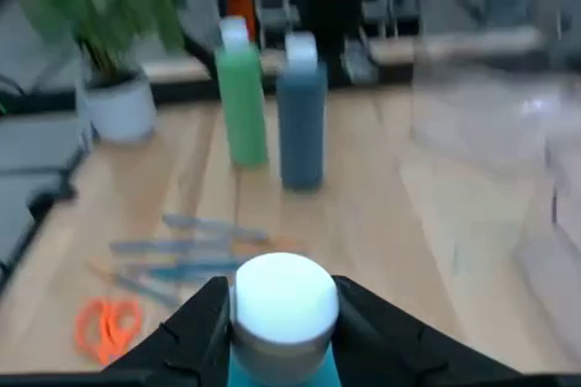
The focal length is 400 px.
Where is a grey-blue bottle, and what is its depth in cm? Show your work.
Location: (301, 88)
Endpoints: (278, 111), (323, 111)
Span in the image = 323 − 278 = 45 px
Real span ≈ 4.6 cm
Distance = focal length × real span ÷ span in the image = 400 × 4.6 ÷ 45 = 40.9 cm
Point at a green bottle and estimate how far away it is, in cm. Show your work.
Location: (238, 61)
Endpoints: (221, 94), (262, 89)
Span in the image = √((262 − 221)² + (94 − 89)²) = 41 px
Real span ≈ 4.6 cm
Distance = focal length × real span ÷ span in the image = 400 × 4.6 ÷ 41 = 44.9 cm
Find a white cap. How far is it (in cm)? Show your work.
Location: (284, 302)
Endpoints: (284, 253), (284, 385)
Span in the image = 385 − 253 = 132 px
Real span ≈ 3.2 cm
Distance = focal length × real span ÷ span in the image = 400 × 3.2 ÷ 132 = 9.7 cm
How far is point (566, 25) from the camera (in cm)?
59.6
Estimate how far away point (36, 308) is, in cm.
38.2
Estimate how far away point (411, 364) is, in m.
0.063
